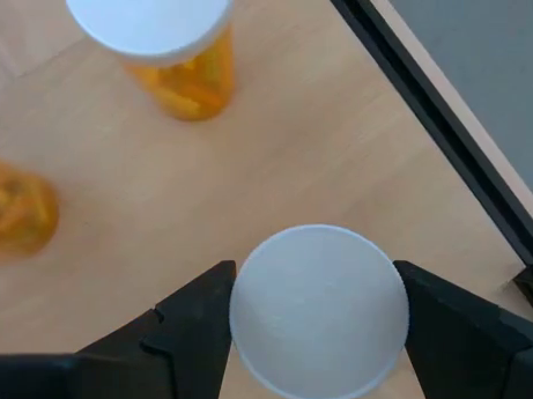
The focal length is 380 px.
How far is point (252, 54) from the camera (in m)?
0.170
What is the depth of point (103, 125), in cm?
16.5
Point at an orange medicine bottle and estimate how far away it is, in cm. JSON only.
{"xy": [168, 35], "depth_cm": 10.1}
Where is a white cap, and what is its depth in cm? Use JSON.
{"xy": [320, 305], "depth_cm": 9.4}
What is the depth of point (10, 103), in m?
0.163
